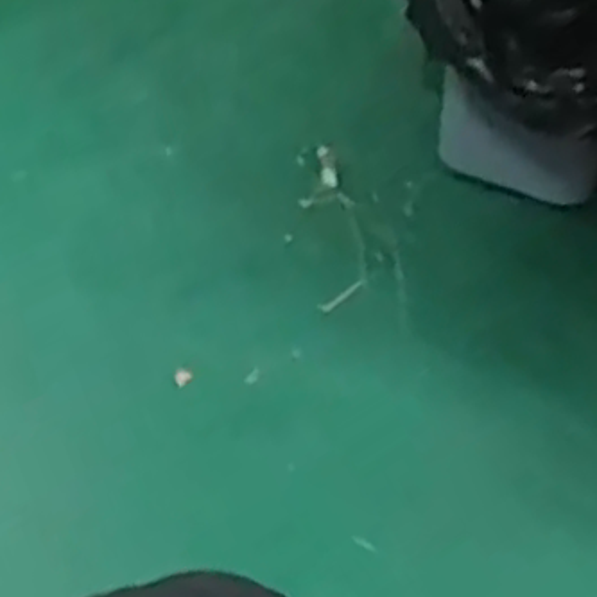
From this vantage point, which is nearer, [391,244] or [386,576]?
[386,576]

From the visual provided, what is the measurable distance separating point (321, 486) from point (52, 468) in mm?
276

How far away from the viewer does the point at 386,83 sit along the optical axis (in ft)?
5.504

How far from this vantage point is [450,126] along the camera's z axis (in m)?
1.562

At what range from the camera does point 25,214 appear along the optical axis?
1449 mm

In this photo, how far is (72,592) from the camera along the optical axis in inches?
43.67

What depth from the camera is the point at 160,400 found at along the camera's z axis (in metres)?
1.288

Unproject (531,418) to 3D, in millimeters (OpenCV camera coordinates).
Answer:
(269, 139, 1337)

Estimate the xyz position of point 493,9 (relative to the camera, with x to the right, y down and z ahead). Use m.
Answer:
(0.227, -0.335, 1.352)

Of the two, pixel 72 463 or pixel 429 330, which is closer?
pixel 72 463

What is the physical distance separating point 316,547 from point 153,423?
21.8cm

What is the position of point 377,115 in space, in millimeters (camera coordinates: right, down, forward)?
(111, -258, 1641)

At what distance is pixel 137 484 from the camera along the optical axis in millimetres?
1179

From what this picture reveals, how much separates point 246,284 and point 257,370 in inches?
5.30

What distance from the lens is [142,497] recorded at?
3.852ft

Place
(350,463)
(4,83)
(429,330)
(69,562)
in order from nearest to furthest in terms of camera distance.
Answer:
(69,562) → (350,463) → (429,330) → (4,83)

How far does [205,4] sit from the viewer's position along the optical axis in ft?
6.027

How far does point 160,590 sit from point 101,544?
295 millimetres

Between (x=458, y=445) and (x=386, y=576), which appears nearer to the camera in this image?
(x=386, y=576)

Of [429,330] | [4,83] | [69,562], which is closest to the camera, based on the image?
[69,562]

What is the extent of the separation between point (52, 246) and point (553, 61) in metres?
0.632

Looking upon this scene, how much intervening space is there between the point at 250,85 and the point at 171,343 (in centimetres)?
52.6

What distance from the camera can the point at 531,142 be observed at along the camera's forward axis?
1451 millimetres
